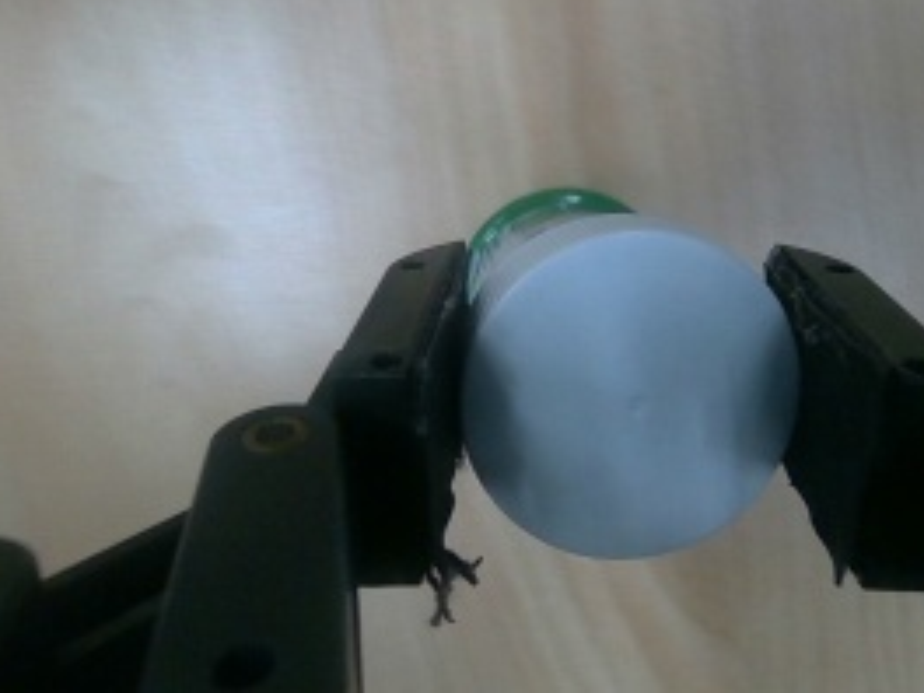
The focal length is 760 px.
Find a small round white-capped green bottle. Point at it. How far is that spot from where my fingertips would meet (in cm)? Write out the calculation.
Where the fingertips would meet: pixel (601, 316), depth ≈ 11.2 cm
Small round white-capped green bottle: pixel (624, 407), depth ≈ 8.5 cm
Ahead = object depth - fingertip depth = 8.5 - 11.2 = -2.7 cm
Right of the fingertips ≈ 0.0 cm
Down from the fingertips ≈ 0.9 cm
Distance = √(ahead² + right² + down²) = √((-2.7)² + 0.0² + 0.9²) = 2.8 cm
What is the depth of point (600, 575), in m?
0.20
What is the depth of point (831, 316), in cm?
8.4
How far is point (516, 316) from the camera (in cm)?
8.4
